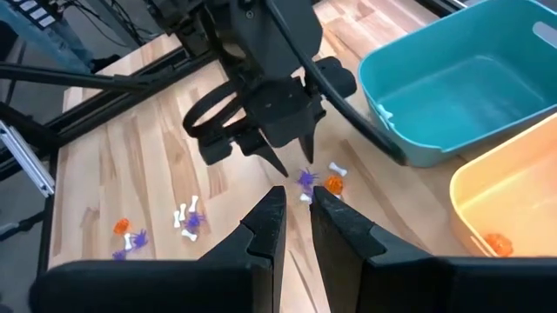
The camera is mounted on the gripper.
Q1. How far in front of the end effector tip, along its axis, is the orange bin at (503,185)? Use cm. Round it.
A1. 17 centimeters

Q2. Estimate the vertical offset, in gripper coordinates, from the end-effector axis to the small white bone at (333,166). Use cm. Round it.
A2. 9 centimeters down

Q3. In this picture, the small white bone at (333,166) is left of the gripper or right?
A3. Right

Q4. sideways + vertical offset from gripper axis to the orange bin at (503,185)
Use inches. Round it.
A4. 9 inches right; 3 inches down

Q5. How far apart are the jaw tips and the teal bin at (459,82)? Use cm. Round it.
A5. 36 centimeters

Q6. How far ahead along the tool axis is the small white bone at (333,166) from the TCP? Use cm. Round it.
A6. 24 centimeters

